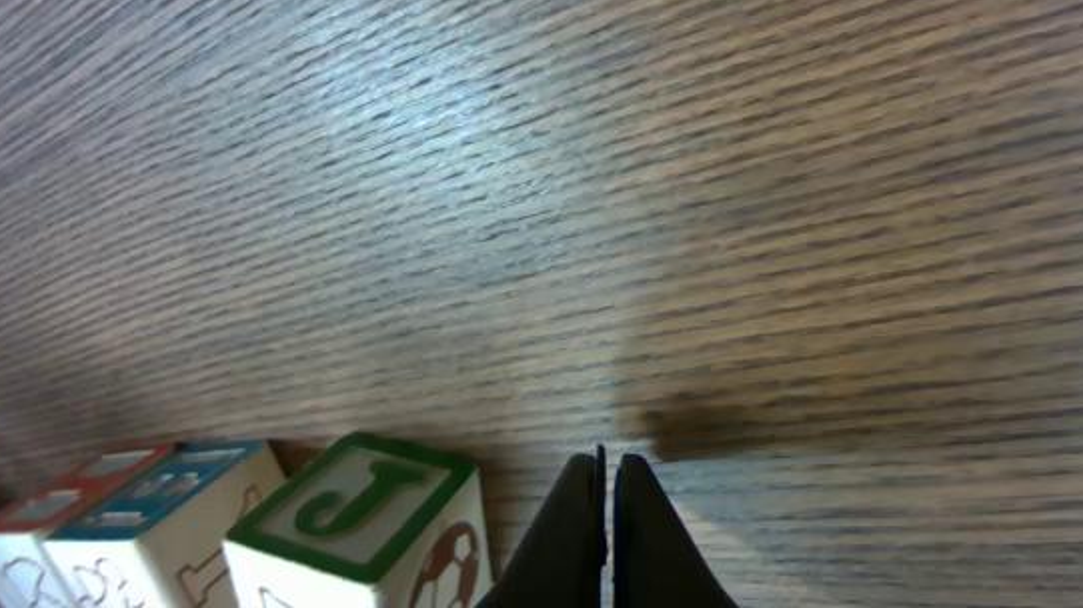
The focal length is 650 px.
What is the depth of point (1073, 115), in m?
0.070
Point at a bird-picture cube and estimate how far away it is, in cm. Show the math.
Pixel: (363, 539)
Edges: (241, 521), (483, 521)
Size in the image = 483 − 241 = 242 px
True size ≈ 3.9 cm
Distance from the camera = focal length × true size / size in the image = 650 × 3.9 / 242 = 10.5 cm
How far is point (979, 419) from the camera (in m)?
0.084
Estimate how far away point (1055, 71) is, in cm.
6.9
